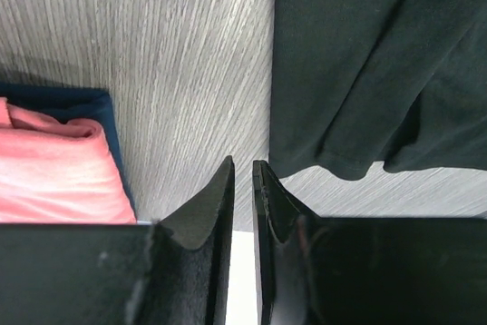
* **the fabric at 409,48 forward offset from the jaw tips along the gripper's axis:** 5 cm
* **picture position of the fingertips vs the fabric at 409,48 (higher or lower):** lower
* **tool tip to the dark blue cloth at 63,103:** 13 cm
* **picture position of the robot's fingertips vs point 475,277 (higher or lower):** higher
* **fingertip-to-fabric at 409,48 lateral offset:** 8 cm right
